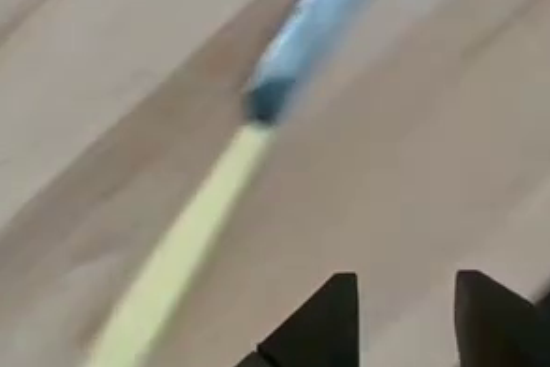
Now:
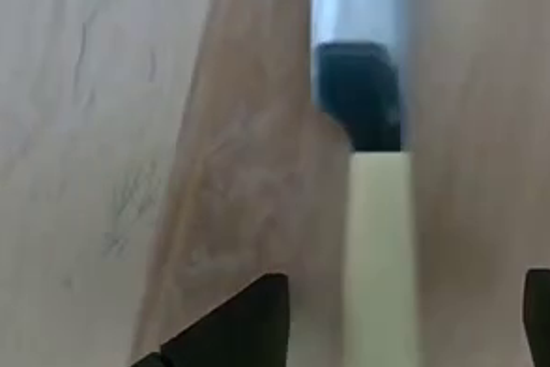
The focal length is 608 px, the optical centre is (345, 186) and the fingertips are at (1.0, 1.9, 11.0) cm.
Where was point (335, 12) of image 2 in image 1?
[281, 56]
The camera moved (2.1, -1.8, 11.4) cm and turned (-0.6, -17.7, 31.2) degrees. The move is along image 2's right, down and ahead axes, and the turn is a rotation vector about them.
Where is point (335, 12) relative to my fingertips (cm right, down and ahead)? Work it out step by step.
Match in image 1: (281, 56)
Lens distortion: small
With the camera's turn undone = (281, 56) rotated by (0.6, 17.7, -31.2) degrees = (401, 52)
Shift in x = 401 - 335 = 66 px
Pixels from centre = 401 - 345 = 56 px
Depth = (focal length × move right - pixels from centre × move ahead) / shift = (608 × 2.1 - 56 × 11.4) / 66 = (1276.8 - 638.4) / 66 = 638.4 / 66 = 9.7 cm
Right of the camera = (x - centre x) × depth / focal length = (335 - 345) × 9.7 / 608 = -0.2 cm
Down from the camera = (y - centre y) × depth / focal length = (12 - 186) × 9.7 / 608 = -2.8 cm
From the fingertips = (right, down, depth) - fingertips = (-0.2, -2.8, 9.7) - (1.0, 1.9, 11.0) = (-1.2, -4.7, -1.3) cm
Between the fingers? no
